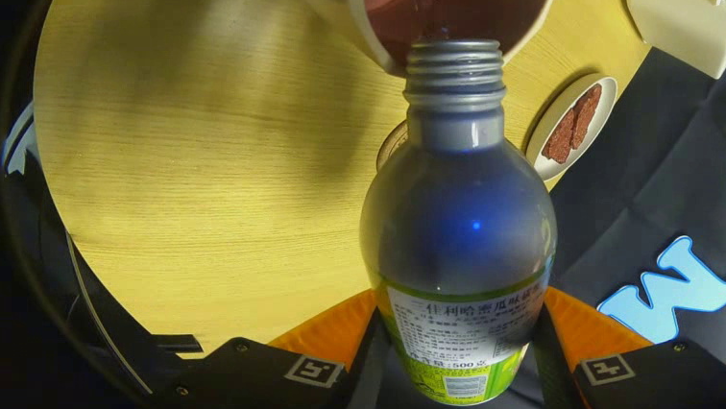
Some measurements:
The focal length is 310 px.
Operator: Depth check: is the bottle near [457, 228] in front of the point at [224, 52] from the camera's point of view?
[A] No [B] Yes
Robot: [B] Yes
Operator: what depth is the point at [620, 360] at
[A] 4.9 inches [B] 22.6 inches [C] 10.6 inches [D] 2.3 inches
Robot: [D] 2.3 inches
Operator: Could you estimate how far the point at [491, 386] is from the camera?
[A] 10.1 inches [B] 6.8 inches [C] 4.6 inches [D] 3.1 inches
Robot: [C] 4.6 inches
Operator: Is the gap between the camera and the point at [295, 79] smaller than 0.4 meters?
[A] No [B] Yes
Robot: [B] Yes
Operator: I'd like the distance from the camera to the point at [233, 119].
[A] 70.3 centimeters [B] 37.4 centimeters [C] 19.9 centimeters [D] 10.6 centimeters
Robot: [C] 19.9 centimeters
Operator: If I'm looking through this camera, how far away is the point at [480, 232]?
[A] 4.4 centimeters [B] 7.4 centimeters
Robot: [B] 7.4 centimeters
